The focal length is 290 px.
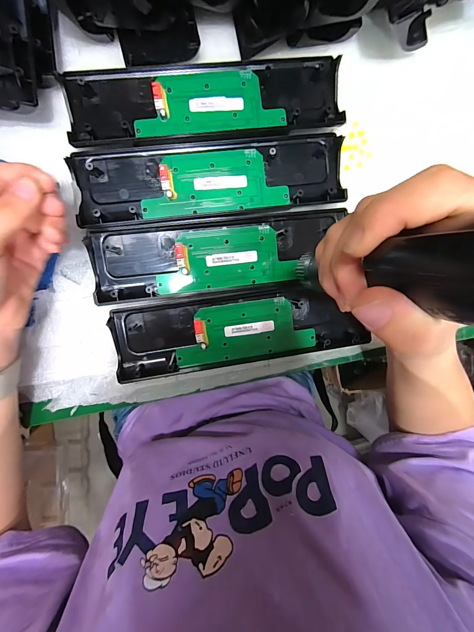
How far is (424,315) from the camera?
0.369 feet

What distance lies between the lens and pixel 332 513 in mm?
210

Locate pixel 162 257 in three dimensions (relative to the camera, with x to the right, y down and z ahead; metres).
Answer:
(-0.071, -0.056, 0.278)

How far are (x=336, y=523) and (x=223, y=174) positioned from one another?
0.975 feet

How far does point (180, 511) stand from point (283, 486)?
0.084 m

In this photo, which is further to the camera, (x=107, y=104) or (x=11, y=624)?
(x=107, y=104)

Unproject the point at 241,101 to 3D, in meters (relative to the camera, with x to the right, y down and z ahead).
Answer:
(0.004, -0.197, 0.269)

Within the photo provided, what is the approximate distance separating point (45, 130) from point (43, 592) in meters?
0.378

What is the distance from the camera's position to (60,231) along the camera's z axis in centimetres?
21.0

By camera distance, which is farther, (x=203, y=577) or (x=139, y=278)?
(x=139, y=278)

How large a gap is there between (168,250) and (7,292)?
0.423 feet

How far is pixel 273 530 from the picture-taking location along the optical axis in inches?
8.14

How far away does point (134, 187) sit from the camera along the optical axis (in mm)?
271

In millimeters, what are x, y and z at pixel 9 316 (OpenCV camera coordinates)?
(-163, 0, 210)

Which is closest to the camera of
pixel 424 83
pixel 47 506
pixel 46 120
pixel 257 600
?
pixel 257 600

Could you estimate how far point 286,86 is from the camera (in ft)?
0.915

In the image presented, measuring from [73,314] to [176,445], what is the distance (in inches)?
6.45

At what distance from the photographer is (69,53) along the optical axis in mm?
256

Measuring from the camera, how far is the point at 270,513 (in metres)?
0.218

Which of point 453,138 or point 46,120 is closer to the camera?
point 46,120

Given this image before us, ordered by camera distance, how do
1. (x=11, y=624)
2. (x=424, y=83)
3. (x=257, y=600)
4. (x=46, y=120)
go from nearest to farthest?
(x=257, y=600), (x=11, y=624), (x=46, y=120), (x=424, y=83)

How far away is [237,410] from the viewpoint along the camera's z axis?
37.6cm

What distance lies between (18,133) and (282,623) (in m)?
0.406
